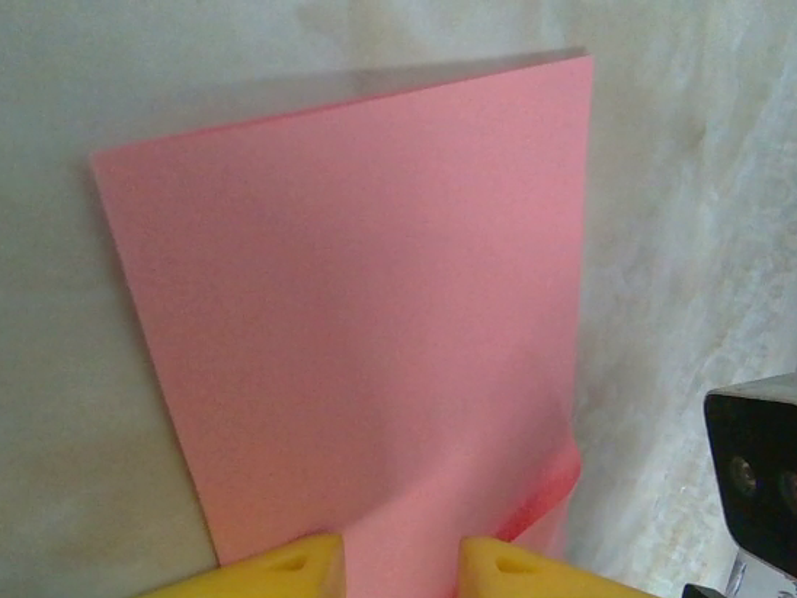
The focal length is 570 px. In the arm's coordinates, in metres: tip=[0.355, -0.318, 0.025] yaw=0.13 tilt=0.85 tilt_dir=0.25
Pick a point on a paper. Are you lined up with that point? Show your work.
Paper: at (377, 320)
Going straight down, the gripper lands at: (364, 540)
Gap right in the image ~ 0.003 m
Gap up in the image ~ 0.039 m
Image right, in the arm's axes = (cos(yaw), sin(yaw)) = (cos(0.13), sin(0.13)) = (0.992, 0.130)
Image up, in the arm's axes = (-sin(yaw), cos(yaw)) = (-0.130, 0.992)
Move = gap right * image right + gap up * image up = 0.003 * (0.992, 0.130) + 0.039 * (-0.130, 0.992) = (-0.002, 0.039) m
Goal = tip + move = (0.355, -0.318) + (-0.002, 0.039) = (0.353, -0.279) m
Length of the move = sqrt((-0.002)**2 + 0.039**2) = 0.039 m
Lined up (within 0.02 m)? 0.039 >= 0.02, so no
